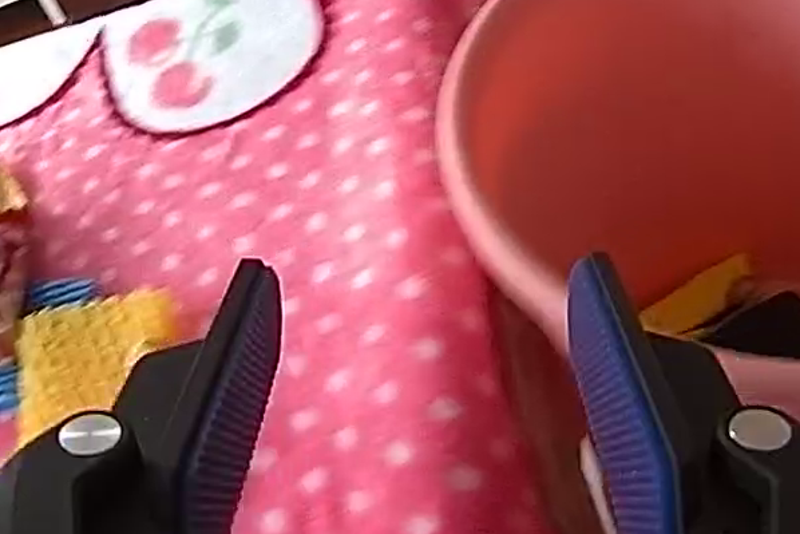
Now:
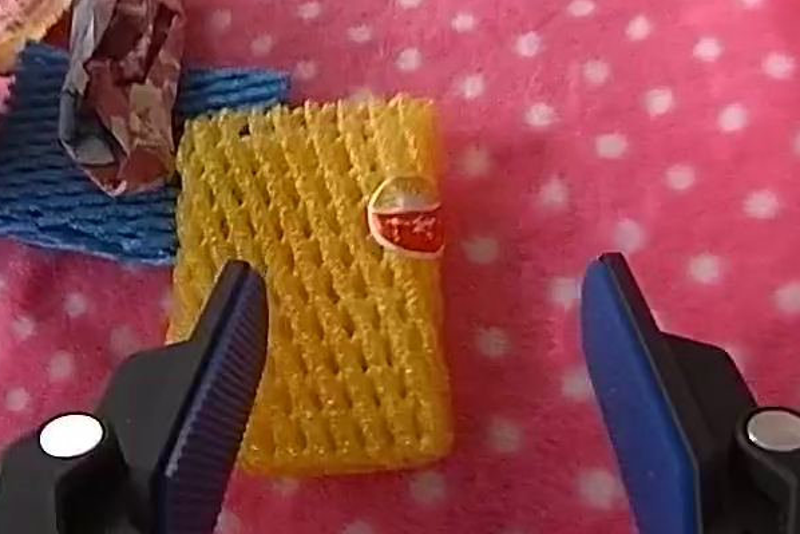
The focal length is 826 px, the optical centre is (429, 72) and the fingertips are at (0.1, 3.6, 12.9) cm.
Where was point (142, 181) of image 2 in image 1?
[1, 358]
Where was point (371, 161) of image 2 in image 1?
[131, 334]
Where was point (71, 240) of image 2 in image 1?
out of view
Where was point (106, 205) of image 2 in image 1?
out of view
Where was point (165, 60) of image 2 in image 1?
[13, 278]
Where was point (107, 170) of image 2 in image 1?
out of view
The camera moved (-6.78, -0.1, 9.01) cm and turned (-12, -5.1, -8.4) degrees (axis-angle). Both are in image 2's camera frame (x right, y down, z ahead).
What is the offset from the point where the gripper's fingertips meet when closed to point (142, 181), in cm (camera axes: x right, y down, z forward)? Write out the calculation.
Match in image 1: (1, 358)
Lens distortion: too large to triangulate
Estimated depth ≈ 17.8 cm
Right of the camera ≈ -6.5 cm
Down from the camera ≈ 2.5 cm
From the fingertips = (right, down, depth) - fingertips = (-6.5, 2.5, 17.8) - (0.1, 3.6, 12.9) = (-6.6, -1.1, 4.9) cm
Between the fingers? no
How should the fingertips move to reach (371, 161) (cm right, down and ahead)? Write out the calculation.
Match in image 1: (131, 334)
Lens distortion: too large to triangulate
Estimated depth ≈ 16.9 cm
Right of the camera = (x - centre x) × depth / focal length = (371 - 429) × 16.9 / 826 = -1.2 cm
Down from the camera = (y - centre y) × depth / focal length = (161 - 72) × 16.9 / 826 = 1.8 cm
From the fingertips = (right, down, depth) - fingertips = (-1.2, 1.8, 16.9) - (0.1, 3.6, 12.9) = (-1.3, -1.8, 4.0) cm
Between the fingers? no
